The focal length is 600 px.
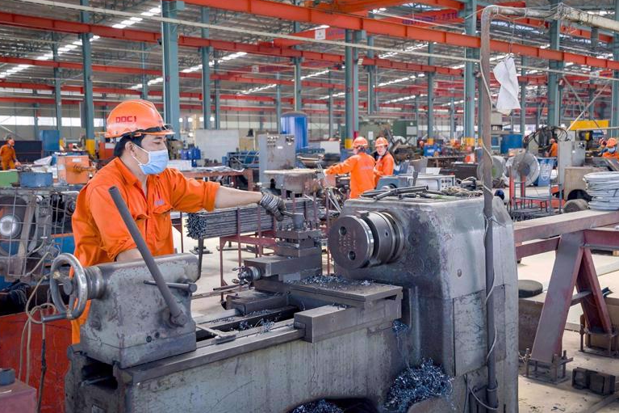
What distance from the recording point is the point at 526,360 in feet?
12.1

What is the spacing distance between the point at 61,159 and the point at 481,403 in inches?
264

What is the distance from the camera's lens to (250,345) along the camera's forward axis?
62.2 inches

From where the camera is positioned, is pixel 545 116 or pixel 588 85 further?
pixel 545 116

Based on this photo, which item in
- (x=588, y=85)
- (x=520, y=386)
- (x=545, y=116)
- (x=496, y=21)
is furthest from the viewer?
(x=545, y=116)

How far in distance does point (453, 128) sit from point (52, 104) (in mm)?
18675

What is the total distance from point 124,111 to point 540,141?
10.8 m

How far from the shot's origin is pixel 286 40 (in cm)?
1684

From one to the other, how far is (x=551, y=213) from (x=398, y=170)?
2645 millimetres

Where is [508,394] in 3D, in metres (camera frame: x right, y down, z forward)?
(0.79, 0.75, 2.39)

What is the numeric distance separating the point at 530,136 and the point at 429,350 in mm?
10691

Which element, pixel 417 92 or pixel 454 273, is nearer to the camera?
pixel 454 273

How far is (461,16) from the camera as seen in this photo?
15151 mm

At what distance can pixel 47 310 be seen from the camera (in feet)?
10.7

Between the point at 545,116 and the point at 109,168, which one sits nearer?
the point at 109,168

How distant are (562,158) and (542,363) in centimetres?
626

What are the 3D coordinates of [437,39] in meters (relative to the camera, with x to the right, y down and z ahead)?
(2.94, -3.83, 13.70)

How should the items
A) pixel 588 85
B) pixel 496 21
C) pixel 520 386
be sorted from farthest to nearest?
1. pixel 588 85
2. pixel 496 21
3. pixel 520 386

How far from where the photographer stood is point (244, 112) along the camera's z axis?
32.3 meters

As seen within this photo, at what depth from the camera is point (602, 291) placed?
4275mm

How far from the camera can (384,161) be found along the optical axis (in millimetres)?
7571

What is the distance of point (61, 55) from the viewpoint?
2109 cm

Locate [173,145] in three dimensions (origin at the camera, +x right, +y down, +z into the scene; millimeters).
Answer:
(-2225, -1001, 9779)
